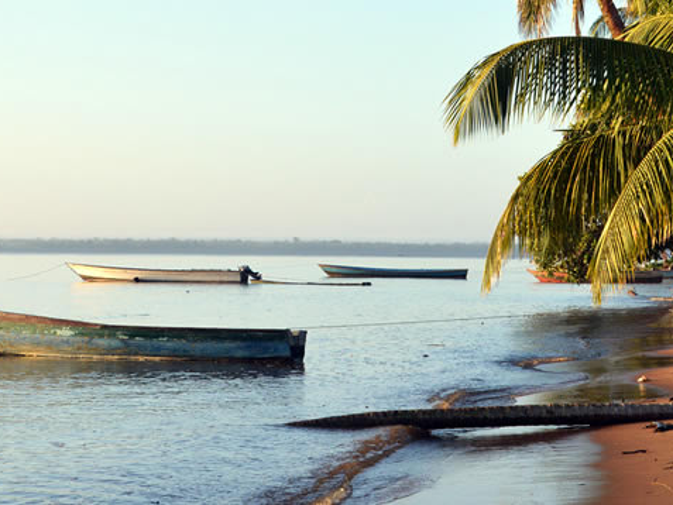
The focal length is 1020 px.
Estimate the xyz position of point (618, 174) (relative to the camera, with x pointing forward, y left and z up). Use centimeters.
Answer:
(1309, -363, 101)

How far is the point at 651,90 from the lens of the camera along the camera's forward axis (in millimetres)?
12221

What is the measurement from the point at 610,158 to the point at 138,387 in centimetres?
1033

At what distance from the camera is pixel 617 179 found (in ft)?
42.9

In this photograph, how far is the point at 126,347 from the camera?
23319 mm

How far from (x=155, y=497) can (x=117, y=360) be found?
518 inches

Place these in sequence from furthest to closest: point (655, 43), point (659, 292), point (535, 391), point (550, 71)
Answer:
1. point (659, 292)
2. point (535, 391)
3. point (655, 43)
4. point (550, 71)

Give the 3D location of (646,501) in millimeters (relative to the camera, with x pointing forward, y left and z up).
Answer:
(7865, -2397, -1923)

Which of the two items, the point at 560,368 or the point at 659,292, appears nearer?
the point at 560,368

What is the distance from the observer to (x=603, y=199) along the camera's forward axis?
42.0 feet

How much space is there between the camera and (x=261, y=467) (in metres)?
11.9

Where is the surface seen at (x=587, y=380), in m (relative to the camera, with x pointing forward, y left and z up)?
(17.81, -4.39, -2.23)

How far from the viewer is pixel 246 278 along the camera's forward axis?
7712 cm

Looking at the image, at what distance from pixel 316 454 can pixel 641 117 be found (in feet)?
19.3

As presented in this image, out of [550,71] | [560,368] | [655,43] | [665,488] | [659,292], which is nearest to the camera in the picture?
[665,488]

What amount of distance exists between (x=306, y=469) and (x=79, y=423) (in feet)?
17.4

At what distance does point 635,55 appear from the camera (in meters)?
11.9

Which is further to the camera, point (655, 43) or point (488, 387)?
point (488, 387)

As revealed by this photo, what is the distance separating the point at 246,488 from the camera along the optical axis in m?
10.8

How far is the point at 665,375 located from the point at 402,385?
17.5ft

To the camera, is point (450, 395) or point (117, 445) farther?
point (450, 395)

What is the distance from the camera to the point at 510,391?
17.6 m

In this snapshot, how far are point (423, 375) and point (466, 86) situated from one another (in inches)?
431
